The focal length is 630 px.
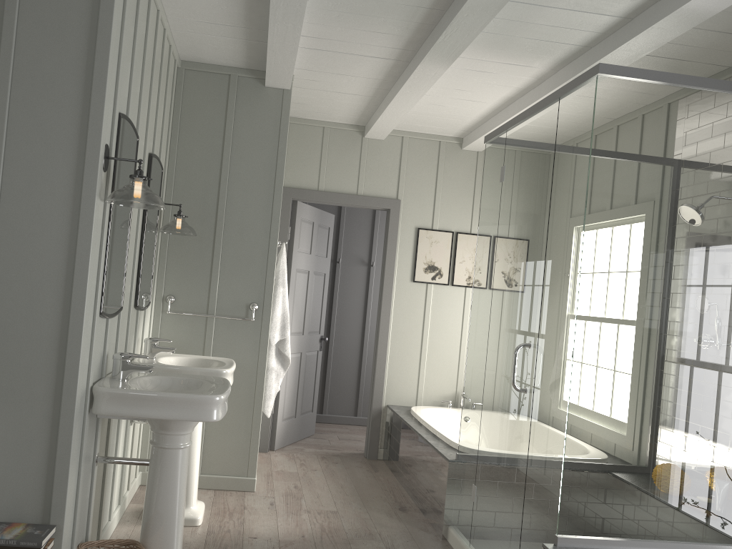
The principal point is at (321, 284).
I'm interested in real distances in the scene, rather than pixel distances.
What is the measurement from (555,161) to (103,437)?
7.87ft

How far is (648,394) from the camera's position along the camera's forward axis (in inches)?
99.1

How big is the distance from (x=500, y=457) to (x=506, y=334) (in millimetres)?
596

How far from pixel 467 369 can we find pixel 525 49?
1.80 meters

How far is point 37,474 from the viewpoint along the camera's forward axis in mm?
2352

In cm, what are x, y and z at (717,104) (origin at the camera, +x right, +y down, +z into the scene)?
(160, -73, 255)

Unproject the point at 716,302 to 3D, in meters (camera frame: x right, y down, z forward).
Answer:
(1.59, 0.07, 2.55)

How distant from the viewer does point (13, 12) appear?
2334 mm

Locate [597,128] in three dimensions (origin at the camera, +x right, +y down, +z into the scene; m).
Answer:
(1.09, -0.62, 2.50)

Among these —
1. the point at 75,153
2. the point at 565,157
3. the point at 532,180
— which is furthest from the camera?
the point at 532,180

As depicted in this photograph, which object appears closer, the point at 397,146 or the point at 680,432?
the point at 680,432

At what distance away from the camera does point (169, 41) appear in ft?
12.1

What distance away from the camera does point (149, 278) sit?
371 cm

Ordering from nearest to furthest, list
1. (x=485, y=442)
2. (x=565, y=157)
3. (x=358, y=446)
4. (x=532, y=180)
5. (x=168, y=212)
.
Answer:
1. (x=565, y=157)
2. (x=532, y=180)
3. (x=485, y=442)
4. (x=168, y=212)
5. (x=358, y=446)

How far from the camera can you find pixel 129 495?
12.2ft

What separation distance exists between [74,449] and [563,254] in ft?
6.89

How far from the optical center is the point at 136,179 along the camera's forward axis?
2.47 m

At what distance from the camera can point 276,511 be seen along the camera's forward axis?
386 cm

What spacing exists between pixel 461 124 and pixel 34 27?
11.2 feet

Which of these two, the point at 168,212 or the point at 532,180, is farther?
the point at 168,212

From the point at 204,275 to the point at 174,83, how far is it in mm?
1231

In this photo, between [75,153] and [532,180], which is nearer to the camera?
[75,153]

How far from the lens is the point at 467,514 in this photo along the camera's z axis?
11.3 feet
